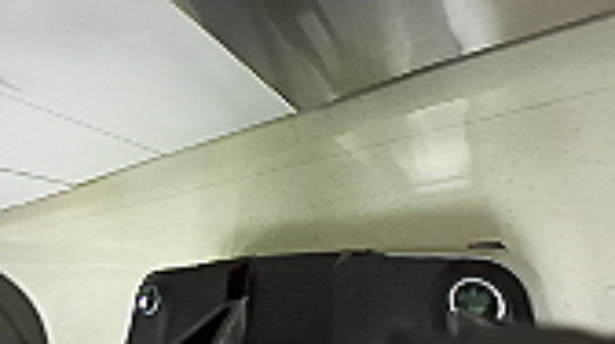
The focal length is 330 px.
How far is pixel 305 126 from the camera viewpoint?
88.1 centimetres

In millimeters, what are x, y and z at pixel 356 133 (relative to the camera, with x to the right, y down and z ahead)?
(123, -90, 804)

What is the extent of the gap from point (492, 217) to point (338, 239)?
316 mm

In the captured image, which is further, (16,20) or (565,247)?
(565,247)

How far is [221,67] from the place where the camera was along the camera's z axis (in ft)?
2.055

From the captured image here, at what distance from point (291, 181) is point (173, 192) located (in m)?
0.440

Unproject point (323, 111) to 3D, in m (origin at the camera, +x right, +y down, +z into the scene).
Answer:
(0.046, -0.154, 0.866)

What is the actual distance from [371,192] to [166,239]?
0.663 metres

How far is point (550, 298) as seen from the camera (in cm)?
55.2

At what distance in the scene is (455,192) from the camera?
668 millimetres

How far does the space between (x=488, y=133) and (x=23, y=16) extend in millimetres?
818

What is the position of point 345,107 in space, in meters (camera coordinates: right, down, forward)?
(0.100, -0.159, 0.838)

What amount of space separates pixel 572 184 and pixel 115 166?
1.175 metres

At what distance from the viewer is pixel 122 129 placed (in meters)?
0.817

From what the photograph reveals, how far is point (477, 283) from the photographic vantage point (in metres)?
0.360

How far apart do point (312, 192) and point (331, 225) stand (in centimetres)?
9.7

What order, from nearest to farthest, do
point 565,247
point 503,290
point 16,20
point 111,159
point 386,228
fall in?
point 503,290 → point 16,20 → point 565,247 → point 386,228 → point 111,159

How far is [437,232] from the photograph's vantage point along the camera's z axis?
2.179 ft

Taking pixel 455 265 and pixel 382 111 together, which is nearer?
pixel 455 265

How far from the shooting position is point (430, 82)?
0.750 metres

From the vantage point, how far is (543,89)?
0.641 metres

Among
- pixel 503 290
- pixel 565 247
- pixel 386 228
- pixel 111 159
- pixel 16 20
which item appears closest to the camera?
pixel 503 290
